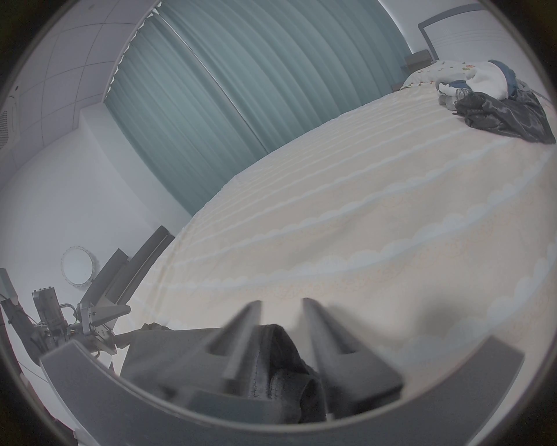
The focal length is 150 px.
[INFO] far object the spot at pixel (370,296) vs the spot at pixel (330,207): spot at pixel (330,207)
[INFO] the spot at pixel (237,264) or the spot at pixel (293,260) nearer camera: spot at pixel (293,260)
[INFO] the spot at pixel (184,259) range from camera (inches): 15.1
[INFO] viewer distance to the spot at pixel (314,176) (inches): 11.6
